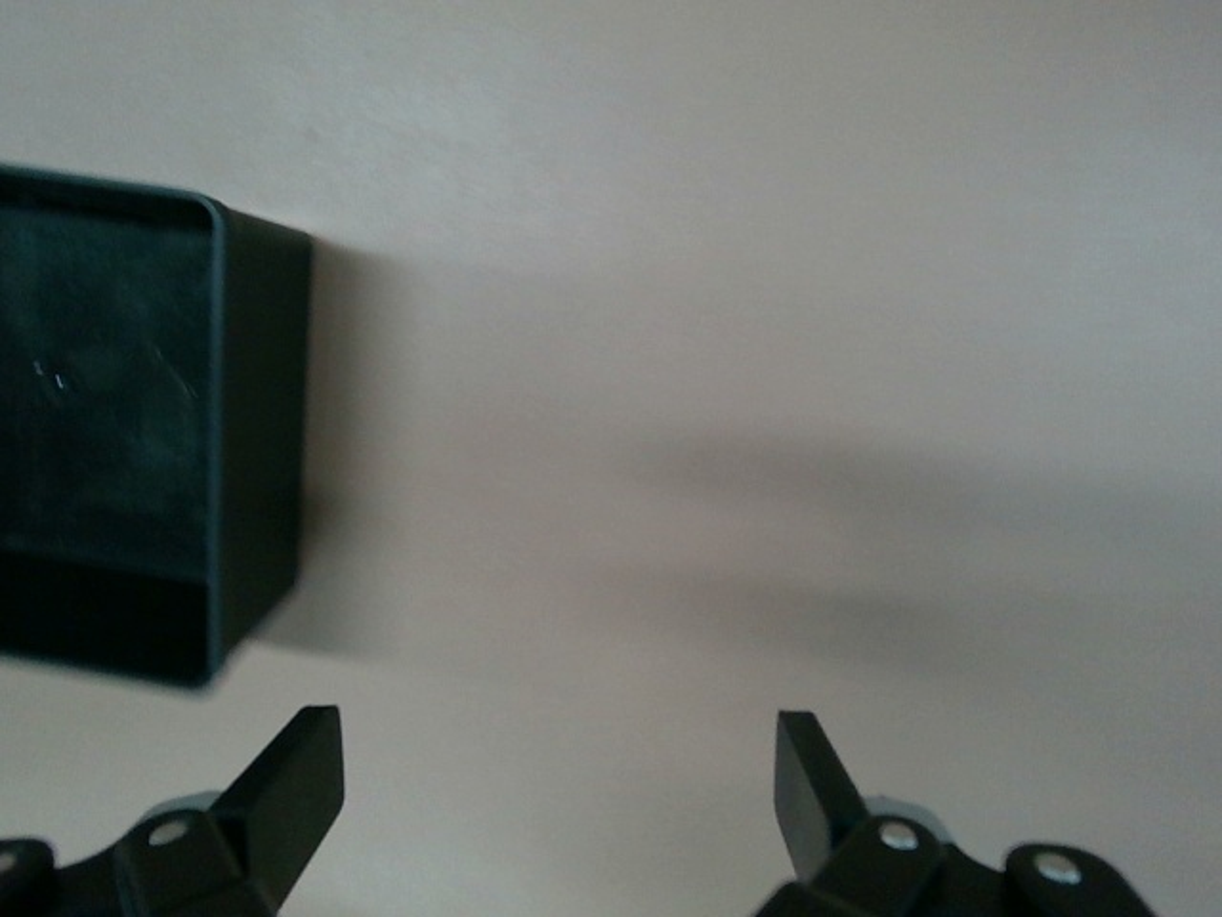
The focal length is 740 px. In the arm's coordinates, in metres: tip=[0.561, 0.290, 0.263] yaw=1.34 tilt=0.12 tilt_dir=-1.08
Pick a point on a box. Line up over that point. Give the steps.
Box: at (155, 304)
Going straight down, the gripper lands at: (635, 474)
Gap right in the picture ~ -0.278 m
Gap up in the picture ~ 0.100 m
Picture right, in the arm's axes = (cos(yaw), sin(yaw)) = (cos(1.34), sin(1.34)) = (0.229, 0.973)
Picture up, in the arm's axes = (-sin(yaw), cos(yaw)) = (-0.973, 0.229)
Move = gap right * picture right + gap up * picture up = -0.278 * (0.229, 0.973) + 0.100 * (-0.973, 0.229) = (-0.161, -0.248) m
New position = tip + move = (0.561, 0.290) + (-0.161, -0.248) = (0.400, 0.042) m
Length of the move = sqrt((-0.161)**2 + (-0.248)**2) = 0.296 m
Lined up already (within 0.02 m)? 0.296 >= 0.02, so no
